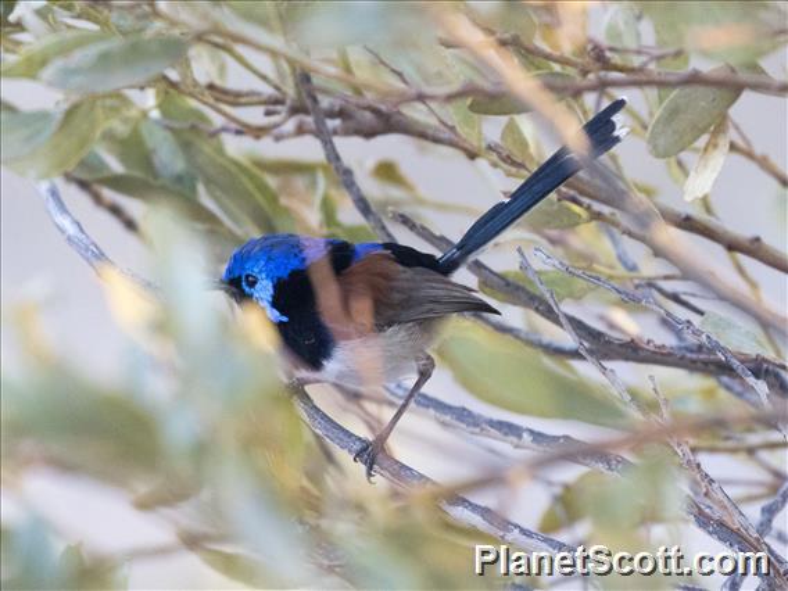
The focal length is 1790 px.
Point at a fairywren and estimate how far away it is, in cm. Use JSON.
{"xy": [383, 287], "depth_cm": 60.1}
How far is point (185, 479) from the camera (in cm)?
31.1
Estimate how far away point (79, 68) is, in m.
0.41
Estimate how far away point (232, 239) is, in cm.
56.0
